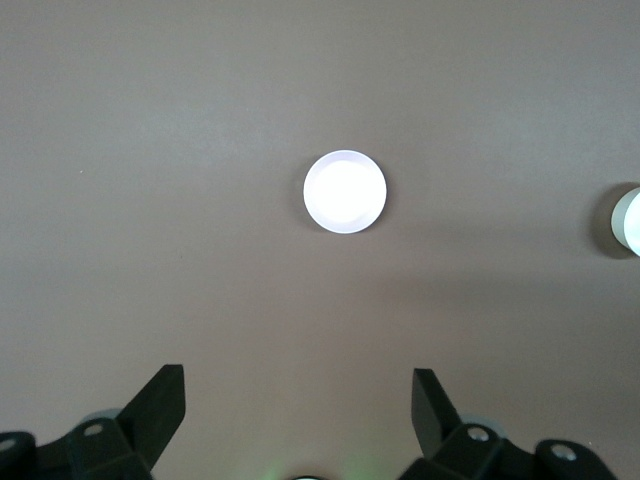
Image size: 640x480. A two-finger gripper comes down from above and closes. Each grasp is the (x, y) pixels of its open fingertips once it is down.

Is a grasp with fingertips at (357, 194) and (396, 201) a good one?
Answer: Yes

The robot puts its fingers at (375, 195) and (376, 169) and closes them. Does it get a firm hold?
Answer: No

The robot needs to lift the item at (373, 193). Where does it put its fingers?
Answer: [[363, 186], [388, 178]]

